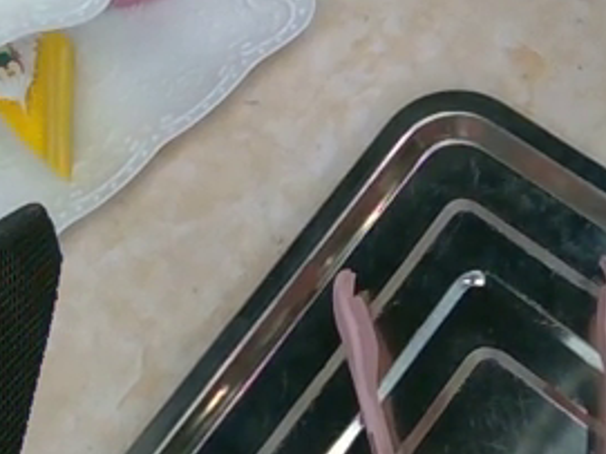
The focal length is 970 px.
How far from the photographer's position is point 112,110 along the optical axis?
45.6cm

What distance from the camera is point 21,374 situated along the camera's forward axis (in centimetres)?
13.7

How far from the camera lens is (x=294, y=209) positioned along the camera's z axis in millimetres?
428

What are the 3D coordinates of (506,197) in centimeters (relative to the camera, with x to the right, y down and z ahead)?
(8.6, -1.3, 40.7)

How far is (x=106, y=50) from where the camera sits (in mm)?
465

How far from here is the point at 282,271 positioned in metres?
0.419

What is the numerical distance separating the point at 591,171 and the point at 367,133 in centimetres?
9.8

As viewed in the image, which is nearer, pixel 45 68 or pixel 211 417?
pixel 211 417

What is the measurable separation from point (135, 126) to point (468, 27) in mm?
160

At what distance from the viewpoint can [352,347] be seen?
1.301 ft

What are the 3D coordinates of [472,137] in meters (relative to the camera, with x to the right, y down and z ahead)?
(0.074, -0.039, 0.416)

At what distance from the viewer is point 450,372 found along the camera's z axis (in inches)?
15.59

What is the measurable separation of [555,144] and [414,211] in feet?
0.217

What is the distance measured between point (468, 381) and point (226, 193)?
133 mm

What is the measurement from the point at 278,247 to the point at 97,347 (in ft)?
0.294

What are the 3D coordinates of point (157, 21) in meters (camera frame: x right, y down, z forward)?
(-0.070, -0.100, 0.463)

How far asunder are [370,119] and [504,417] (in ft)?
0.454

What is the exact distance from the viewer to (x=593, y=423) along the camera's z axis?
1.245 ft

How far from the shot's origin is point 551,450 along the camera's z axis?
1.248 ft
